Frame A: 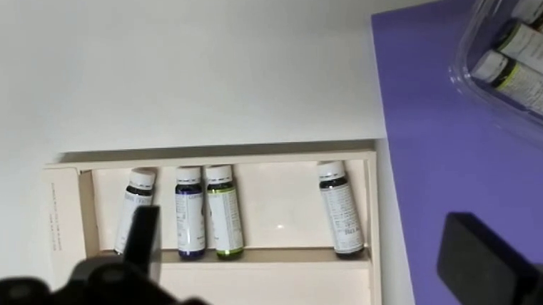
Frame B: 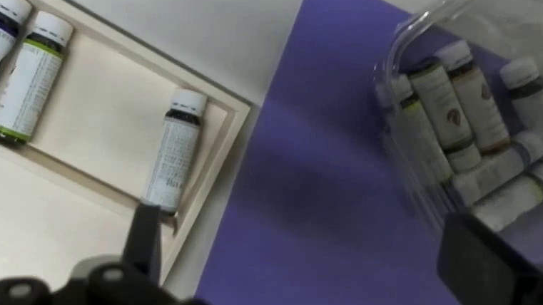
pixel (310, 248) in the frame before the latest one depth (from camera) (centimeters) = 45.8
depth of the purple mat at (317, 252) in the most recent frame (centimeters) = 37.0
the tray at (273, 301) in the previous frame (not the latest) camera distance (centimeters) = 46.5
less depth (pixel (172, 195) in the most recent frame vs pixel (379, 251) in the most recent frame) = pixel (172, 195) in the most recent frame
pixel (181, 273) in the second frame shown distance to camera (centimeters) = 34.4
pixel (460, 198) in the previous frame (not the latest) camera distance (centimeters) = 44.5
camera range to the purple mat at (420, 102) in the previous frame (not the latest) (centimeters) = 43.8
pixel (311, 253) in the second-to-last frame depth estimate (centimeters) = 45.1
